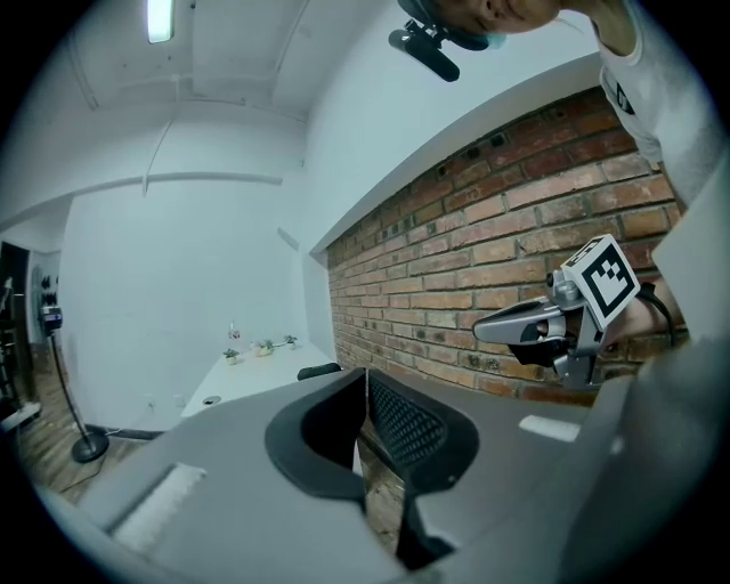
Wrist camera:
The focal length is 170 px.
Tell which is farther away: the spot at pixel 292,205 or the spot at pixel 428,246.
Answer: The spot at pixel 292,205.
Hey, which is nearer the camera, the spot at pixel 362,140 or the spot at pixel 371,351?
Answer: The spot at pixel 362,140.
Along the viewing direction, how far away is the spot at pixel 227,196, in cm? Roughly is fine.
Answer: Approx. 96 cm.
Is the spot at pixel 225,388 nearer the camera than the spot at pixel 496,256, or is it the reverse?
Answer: The spot at pixel 496,256.
Please determine how far apart the spot at pixel 227,196 and the spot at pixel 428,246 are. Measure in cm. Roughly is fine.
Answer: Approx. 137 cm.
How far off is the spot at pixel 496,256 from the spot at pixel 371,351, in cm? Roughly is fine.
Answer: Approx. 68 cm.
